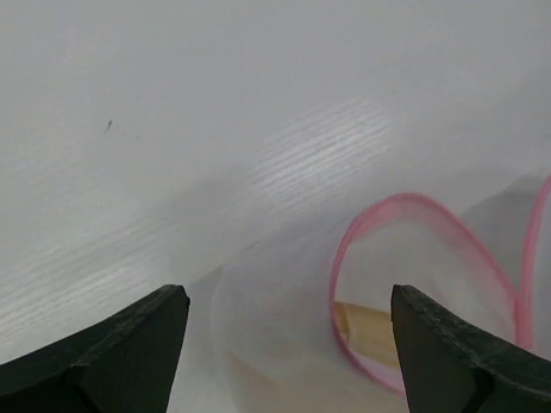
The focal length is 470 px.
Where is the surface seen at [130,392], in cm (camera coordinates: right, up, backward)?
(-3.2, -4.1, -10.2)

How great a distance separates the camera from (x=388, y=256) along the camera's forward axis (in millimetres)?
300

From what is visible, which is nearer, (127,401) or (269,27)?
(127,401)

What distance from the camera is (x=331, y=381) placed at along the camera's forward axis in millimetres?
288

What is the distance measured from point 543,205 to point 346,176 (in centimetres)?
14.7

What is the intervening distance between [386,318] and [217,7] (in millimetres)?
222

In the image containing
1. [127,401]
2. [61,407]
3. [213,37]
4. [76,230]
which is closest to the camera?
[61,407]

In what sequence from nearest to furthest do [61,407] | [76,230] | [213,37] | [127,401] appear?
[61,407]
[127,401]
[76,230]
[213,37]

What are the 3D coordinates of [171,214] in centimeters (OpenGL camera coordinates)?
(-6.1, -0.5, -28.3)

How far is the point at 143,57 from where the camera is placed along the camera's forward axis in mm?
288

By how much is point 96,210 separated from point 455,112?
0.783ft

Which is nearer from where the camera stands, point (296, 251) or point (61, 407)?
point (61, 407)

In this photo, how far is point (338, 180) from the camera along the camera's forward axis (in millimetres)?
299

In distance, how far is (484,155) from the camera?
0.316 m

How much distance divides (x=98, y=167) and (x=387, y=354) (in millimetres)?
211

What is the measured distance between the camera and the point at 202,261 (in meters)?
0.283

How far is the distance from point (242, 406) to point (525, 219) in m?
0.231

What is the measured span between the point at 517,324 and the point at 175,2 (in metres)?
0.307

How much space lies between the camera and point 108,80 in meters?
0.284

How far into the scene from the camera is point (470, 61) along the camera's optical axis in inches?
12.60

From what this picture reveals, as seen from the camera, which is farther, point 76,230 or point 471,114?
point 471,114

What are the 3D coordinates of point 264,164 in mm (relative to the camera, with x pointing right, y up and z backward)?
(-6, 25, -293)

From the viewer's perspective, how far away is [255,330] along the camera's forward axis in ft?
0.930
